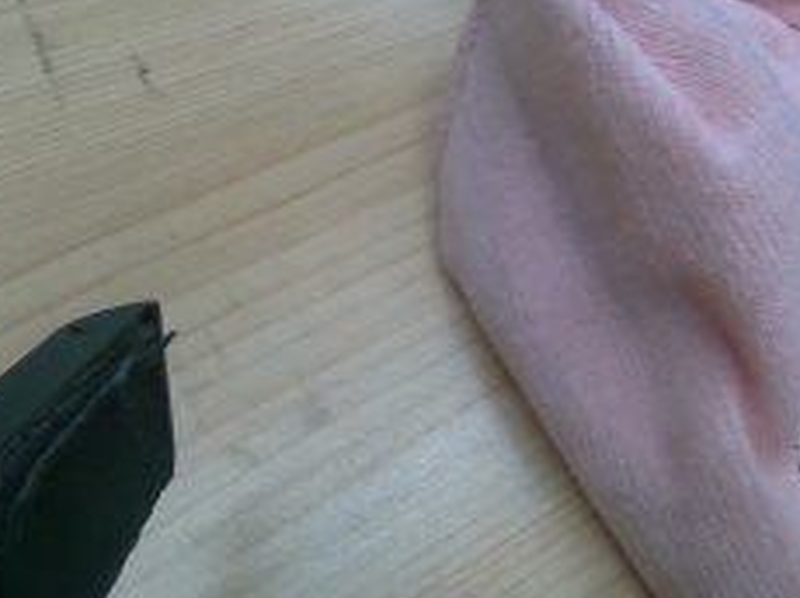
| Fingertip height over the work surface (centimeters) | 4.7 |
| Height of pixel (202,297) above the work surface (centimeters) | 0.0 |
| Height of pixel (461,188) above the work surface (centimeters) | 1.6 |
